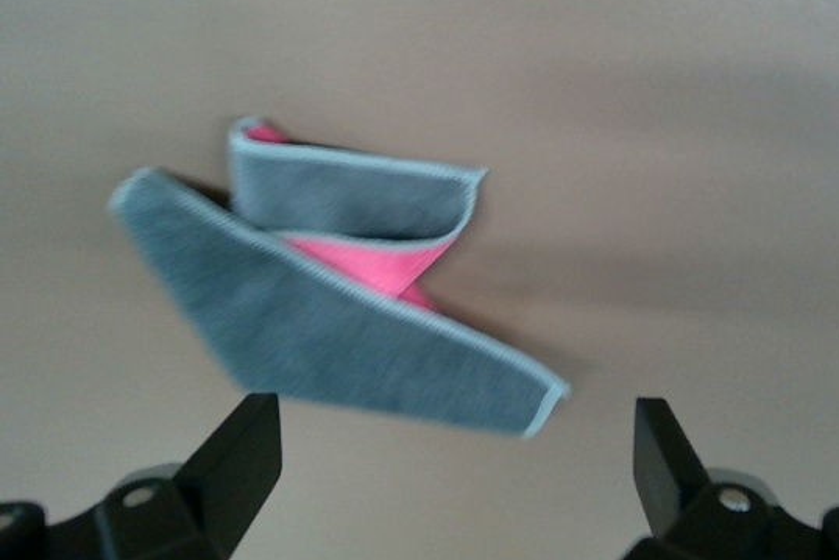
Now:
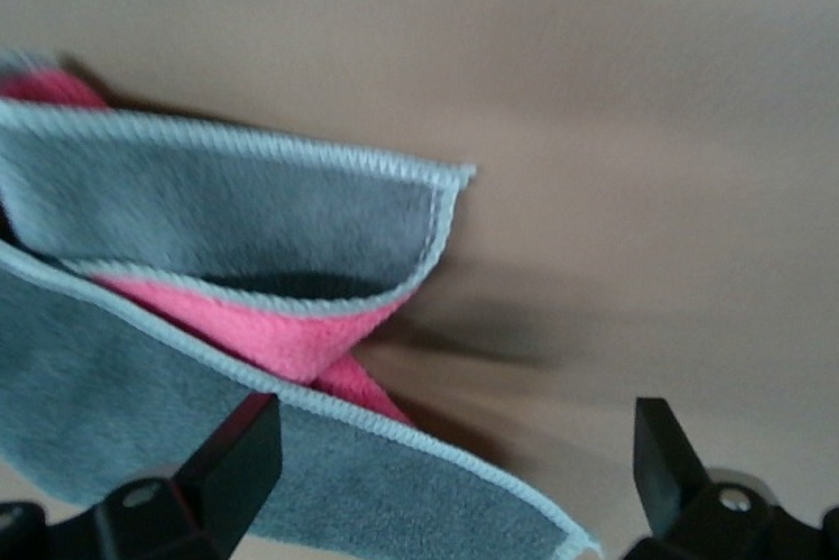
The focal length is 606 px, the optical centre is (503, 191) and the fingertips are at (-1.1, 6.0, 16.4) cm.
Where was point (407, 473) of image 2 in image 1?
[453, 356]
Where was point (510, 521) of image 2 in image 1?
[515, 382]
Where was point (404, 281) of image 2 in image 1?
[450, 233]
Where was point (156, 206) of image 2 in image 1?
[316, 195]
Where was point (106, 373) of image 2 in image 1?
[280, 297]
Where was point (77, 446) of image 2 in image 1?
[259, 345]
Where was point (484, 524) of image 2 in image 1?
[500, 387]
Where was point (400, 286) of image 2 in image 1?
[448, 235]
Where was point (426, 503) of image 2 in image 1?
[465, 375]
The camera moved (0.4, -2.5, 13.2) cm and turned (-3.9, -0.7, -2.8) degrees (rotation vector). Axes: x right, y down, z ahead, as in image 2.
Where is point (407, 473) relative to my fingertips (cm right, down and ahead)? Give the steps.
Match in image 1: (453, 356)
Lens distortion: small
Corrected for the turn = (453, 356) rotated by (3.9, 0.7, 2.8) degrees = (454, 310)
Disparity in y = 310 − 473 = -163 px
Pixels from centre = 310 − 191 = 119 px
Depth = (focal length × move down − pixels from centre × move ahead) / disparity = (606 × (-2.5) − 119 × 13.2) / (-163) = (-1515 − 1570.8) / (-163) = -3085.8 / (-163) = 18.9 cm
Right of the camera = (x − centre x) × depth / focal length = (407 − 503) × 18.9 / 606 = -3.0 cm
Down from the camera = (y − centre y) × depth / focal length = (473 − 191) × 18.9 / 606 = 8.8 cm
From the fingertips = (right, down, depth) − fingertips = (-3.0, 8.8, 18.9) − (-1.1, 6.0, 16.4) = (-1.9, 2.8, 2.5) cm
Between the fingers? no
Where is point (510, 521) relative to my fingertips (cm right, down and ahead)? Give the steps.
Match in image 1: (515, 382)
Lens distortion: small
Corrected for the turn = (515, 382) rotated by (3.9, 0.7, 2.8) degrees = (514, 338)
Disparity in y = 338 − 521 = -183 px
Pixels from centre = 338 − 191 = 147 px
Depth = (focal length × move down − pixels from centre × move ahead) / disparity = (606 × (-2.5) − 147 × 13.2) / (-183) = (-1515 − 1940.4) / (-183) = -3455.4 / (-183) = 18.9 cm
Right of the camera = (x − centre x) × depth / focal length = (510 − 503) × 18.9 / 606 = 0.2 cm
Down from the camera = (y − centre y) × depth / focal length = (521 − 191) × 18.9 / 606 = 10.3 cm
From the fingertips = (right, down, depth) − fingertips = (0.2, 10.3, 18.9) − (-1.1, 6.0, 16.4) = (1.3, 4.3, 2.5) cm
Between the fingers? no
